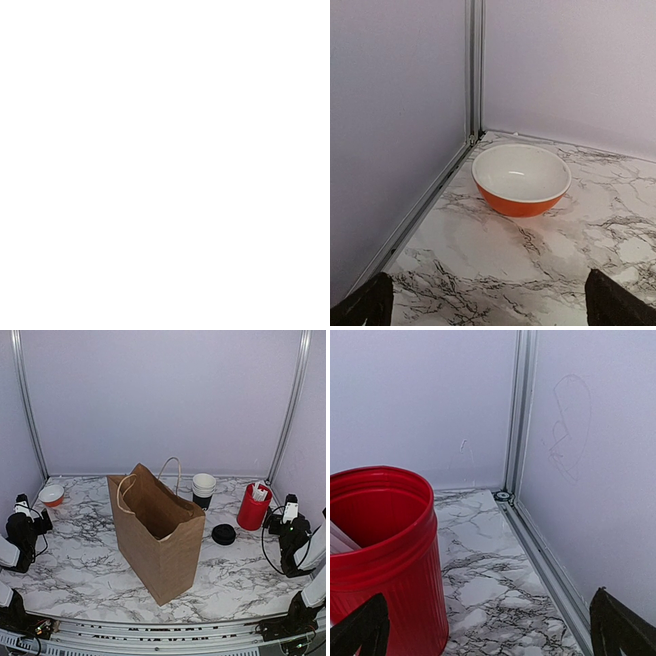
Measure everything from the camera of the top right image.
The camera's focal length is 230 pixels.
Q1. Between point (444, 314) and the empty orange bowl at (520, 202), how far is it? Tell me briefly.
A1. approx 0.129 m

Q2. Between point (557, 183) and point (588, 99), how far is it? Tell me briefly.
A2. approx 0.245 m

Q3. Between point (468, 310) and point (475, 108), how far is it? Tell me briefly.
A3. approx 0.402 m

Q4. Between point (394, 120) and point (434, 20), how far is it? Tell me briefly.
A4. approx 0.170 m

